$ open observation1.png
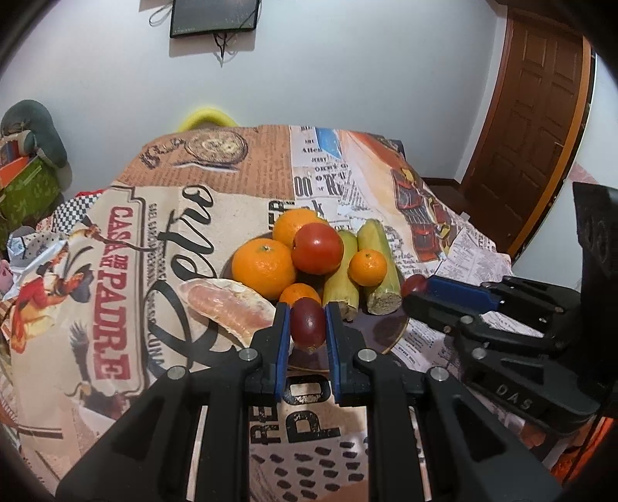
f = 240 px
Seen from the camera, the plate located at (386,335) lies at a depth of 192 millimetres.
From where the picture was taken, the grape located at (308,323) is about 118 millimetres away.
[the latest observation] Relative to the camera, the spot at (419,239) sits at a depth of 318 millimetres.
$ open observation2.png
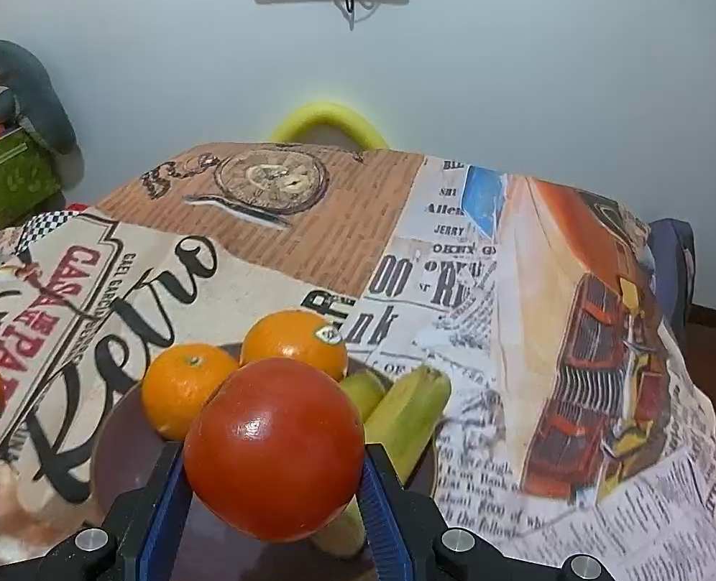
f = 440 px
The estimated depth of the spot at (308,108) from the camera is 1169 millimetres.
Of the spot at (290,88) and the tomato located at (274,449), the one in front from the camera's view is the tomato located at (274,449).
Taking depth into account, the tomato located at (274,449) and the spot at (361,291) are 305 millimetres apart.
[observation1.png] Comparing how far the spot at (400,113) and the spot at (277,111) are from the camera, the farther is the spot at (400,113).
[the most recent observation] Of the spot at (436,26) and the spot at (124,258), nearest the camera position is the spot at (124,258).
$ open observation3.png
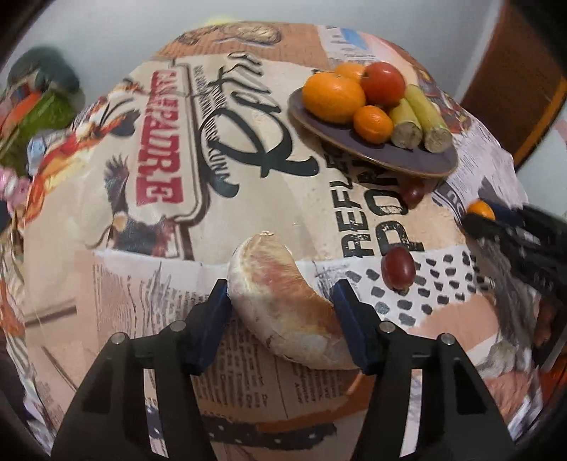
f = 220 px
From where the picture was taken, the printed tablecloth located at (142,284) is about 105 millimetres away.
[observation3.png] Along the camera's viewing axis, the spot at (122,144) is 143 millimetres out.
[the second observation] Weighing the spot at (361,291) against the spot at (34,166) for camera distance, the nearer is the spot at (361,291).
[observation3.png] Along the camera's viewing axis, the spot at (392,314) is 114 millimetres out.
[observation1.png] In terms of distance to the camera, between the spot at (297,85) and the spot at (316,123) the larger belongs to the spot at (316,123).
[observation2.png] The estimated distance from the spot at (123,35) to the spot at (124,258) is 1123 millimetres.
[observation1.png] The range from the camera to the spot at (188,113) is 914 millimetres.
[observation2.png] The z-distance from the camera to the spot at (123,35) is 1066 millimetres.
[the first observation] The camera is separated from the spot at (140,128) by 845 millimetres.
